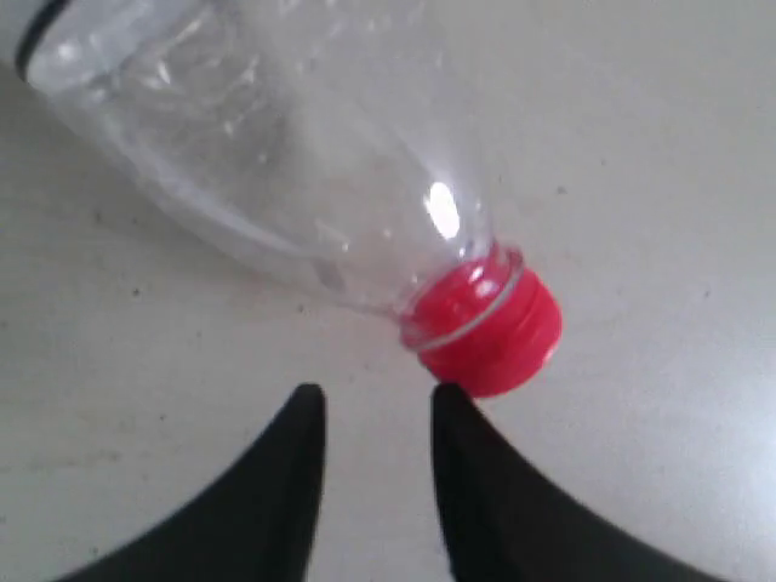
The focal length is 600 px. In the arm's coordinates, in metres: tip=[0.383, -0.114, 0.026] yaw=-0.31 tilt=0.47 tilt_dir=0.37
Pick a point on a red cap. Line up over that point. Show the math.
Red cap: pixel (491, 314)
Where the gripper would land: (393, 434)
Gap right in the picture ≈ 0.017 m
Gap up in the picture ≈ 0.024 m
Picture right, in the arm's axes = (cos(yaw), sin(yaw)) = (cos(-0.31), sin(-0.31)) = (0.952, -0.305)
Picture up, in the arm's axes = (-sin(yaw), cos(yaw)) = (0.305, 0.952)
Move = gap right × picture right + gap up × picture up = 0.017 × (0.952, -0.305) + 0.024 × (0.305, 0.952) = (0.024, 0.018) m
New position = tip + move = (0.383, -0.114) + (0.024, 0.018) = (0.407, -0.096) m
Distance to move = √(0.024² + 0.018²) = 0.030 m
Lined up already (within 0.02 m)? 0.030 ≥ 0.02, so no
